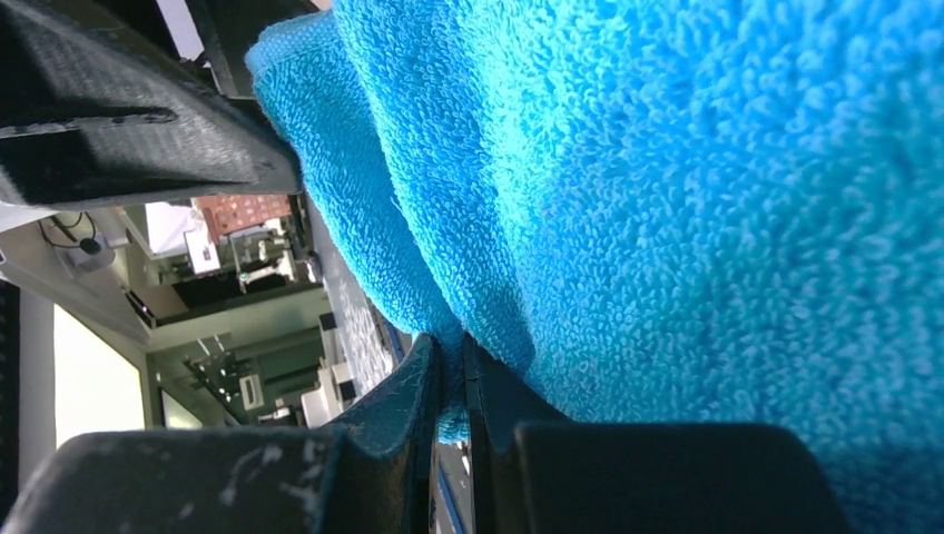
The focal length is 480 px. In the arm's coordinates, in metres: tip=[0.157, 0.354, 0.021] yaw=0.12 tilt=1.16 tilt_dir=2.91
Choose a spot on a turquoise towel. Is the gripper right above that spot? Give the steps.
Turquoise towel: pixel (623, 180)
Spot straight below the gripper: (472, 332)
Error right in the picture ≈ 0.051 m
Error up in the picture ≈ 0.067 m
Picture right, in the arm's axes = (cos(yaw), sin(yaw)) = (cos(0.12), sin(0.12)) = (0.993, 0.120)
Picture up, in the arm's axes = (-sin(yaw), cos(yaw)) = (-0.120, 0.993)
Move = error right × picture right + error up × picture up = 0.051 × (0.993, 0.120) + 0.067 × (-0.120, 0.993) = (0.043, 0.073) m
Target = tip + move = (0.157, 0.354) + (0.043, 0.073) = (0.200, 0.427) m
Distance to move = √(0.043² + 0.073²) = 0.085 m
Lined up (within 0.02 m)? 0.085 ≥ 0.02, so no
